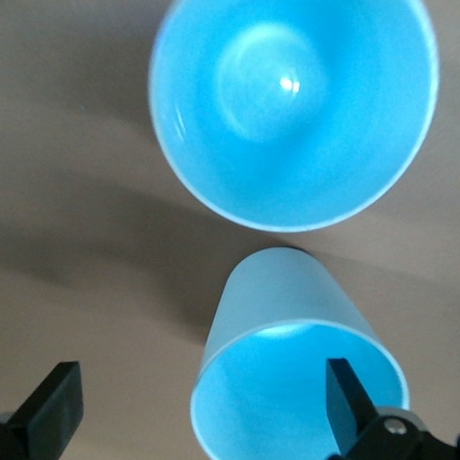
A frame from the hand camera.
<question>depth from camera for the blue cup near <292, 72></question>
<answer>18.3 cm</answer>
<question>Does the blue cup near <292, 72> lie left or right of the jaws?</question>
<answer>Right</answer>
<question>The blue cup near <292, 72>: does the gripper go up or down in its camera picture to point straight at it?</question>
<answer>Up</answer>
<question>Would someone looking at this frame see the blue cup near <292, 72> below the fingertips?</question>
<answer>No</answer>
